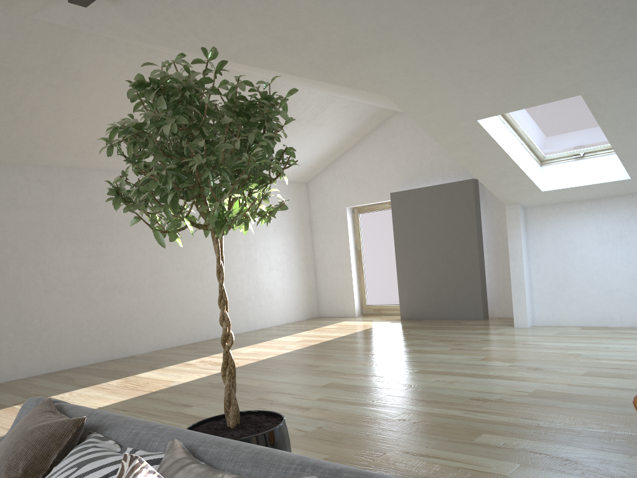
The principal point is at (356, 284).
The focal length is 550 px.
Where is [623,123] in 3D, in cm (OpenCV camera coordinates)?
(261, -158, 540)

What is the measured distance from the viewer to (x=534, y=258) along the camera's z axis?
7651mm

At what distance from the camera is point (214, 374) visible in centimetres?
627

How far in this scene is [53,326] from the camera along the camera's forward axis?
7.45 metres

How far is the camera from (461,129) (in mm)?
5953

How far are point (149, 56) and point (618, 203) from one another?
5870mm

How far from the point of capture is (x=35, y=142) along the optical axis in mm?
6892

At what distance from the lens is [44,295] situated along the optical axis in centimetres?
738

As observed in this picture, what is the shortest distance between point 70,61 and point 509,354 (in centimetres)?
562

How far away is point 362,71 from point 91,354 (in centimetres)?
551

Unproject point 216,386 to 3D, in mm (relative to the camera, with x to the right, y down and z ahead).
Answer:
(-1435, 1034, 5635)

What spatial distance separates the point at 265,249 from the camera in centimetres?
1042

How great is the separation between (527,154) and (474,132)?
1152 millimetres

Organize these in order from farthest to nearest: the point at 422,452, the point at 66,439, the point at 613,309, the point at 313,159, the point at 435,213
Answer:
the point at 313,159
the point at 435,213
the point at 613,309
the point at 422,452
the point at 66,439

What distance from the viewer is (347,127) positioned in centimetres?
968

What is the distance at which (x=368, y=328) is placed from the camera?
8946mm

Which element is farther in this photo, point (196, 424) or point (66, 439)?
point (196, 424)

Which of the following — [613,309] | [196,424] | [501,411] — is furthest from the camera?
[613,309]

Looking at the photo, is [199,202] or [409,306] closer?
[199,202]

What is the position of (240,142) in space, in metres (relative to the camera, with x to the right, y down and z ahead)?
(-0.44, -0.54, 2.10)

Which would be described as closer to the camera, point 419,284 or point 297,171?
point 419,284

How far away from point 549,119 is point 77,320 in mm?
6672

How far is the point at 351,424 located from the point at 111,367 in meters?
4.72
